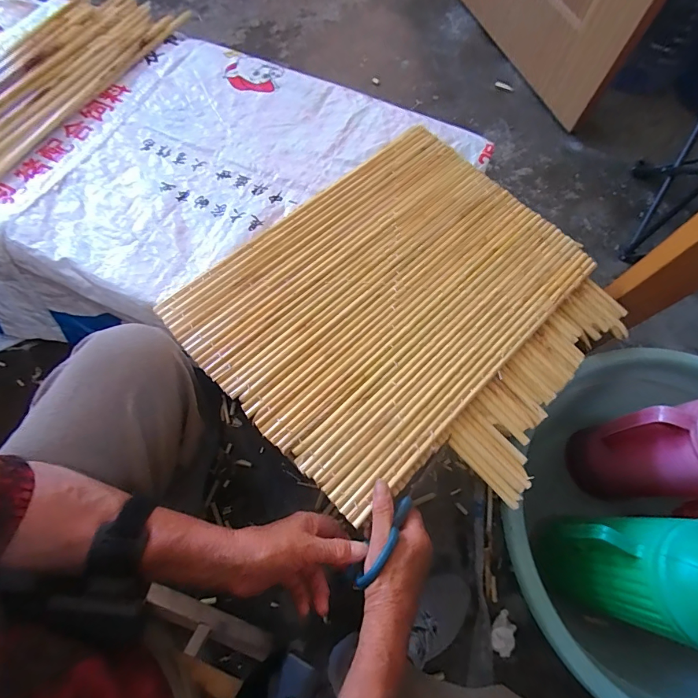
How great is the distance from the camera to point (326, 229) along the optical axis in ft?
1.638

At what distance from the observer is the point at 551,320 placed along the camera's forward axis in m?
0.486

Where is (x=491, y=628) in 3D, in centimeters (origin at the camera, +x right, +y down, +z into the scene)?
(22.0, 43.0, 60.8)

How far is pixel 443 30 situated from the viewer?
1.121 meters

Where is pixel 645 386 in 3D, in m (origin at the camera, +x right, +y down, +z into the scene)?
(0.471, 0.060, 0.629)

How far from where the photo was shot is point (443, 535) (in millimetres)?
666

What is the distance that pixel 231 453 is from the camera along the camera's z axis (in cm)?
69.9

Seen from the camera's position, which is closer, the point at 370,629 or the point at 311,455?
the point at 370,629

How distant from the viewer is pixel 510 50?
1091 mm

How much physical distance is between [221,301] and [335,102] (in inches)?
15.26

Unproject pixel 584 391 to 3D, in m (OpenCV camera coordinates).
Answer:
(0.388, 0.069, 0.651)

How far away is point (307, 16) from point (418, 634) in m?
1.509

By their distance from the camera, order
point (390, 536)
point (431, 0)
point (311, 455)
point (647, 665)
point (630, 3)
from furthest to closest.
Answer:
point (431, 0)
point (630, 3)
point (647, 665)
point (311, 455)
point (390, 536)

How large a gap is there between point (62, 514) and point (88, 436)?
63 millimetres

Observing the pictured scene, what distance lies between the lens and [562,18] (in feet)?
3.073

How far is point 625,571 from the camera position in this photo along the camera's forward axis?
452 millimetres

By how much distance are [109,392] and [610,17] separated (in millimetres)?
1148

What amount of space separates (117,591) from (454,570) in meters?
0.522

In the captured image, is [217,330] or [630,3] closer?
[217,330]

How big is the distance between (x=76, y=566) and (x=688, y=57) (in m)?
1.457

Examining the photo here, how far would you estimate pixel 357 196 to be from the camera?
1.703ft

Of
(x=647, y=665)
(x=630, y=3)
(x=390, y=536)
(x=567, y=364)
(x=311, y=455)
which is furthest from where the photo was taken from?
(x=630, y=3)

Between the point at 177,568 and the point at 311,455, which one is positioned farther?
the point at 311,455
